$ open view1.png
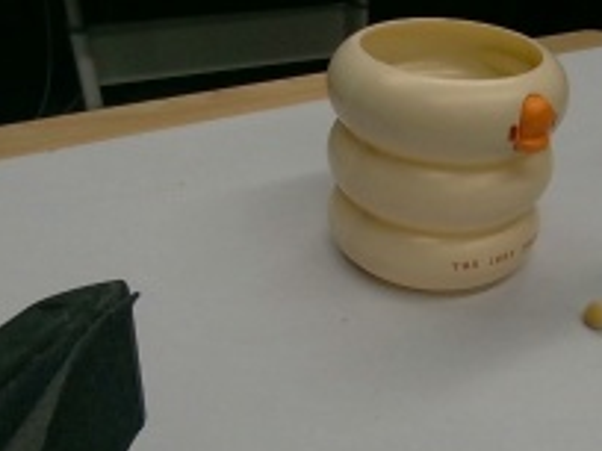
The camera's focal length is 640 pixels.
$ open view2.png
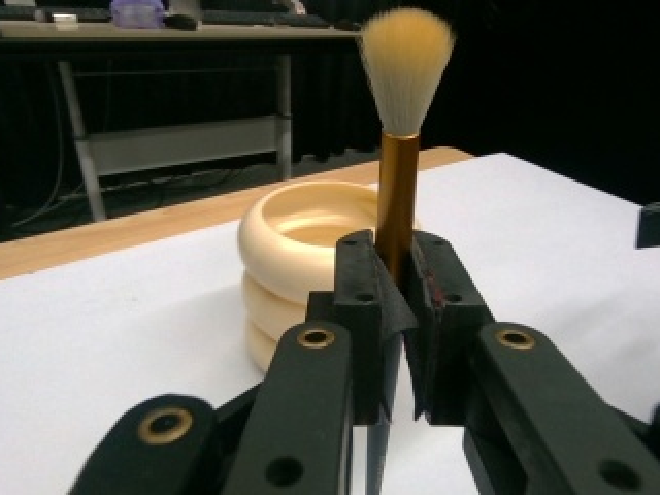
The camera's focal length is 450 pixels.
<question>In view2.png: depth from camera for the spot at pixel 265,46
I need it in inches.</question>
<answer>44.5</answer>
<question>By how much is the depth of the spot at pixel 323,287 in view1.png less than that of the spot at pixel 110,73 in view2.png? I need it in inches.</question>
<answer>46.5</answer>
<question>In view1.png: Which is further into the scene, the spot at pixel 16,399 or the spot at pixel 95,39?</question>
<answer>spot at pixel 95,39</answer>
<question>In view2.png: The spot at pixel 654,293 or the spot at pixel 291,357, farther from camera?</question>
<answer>spot at pixel 654,293</answer>
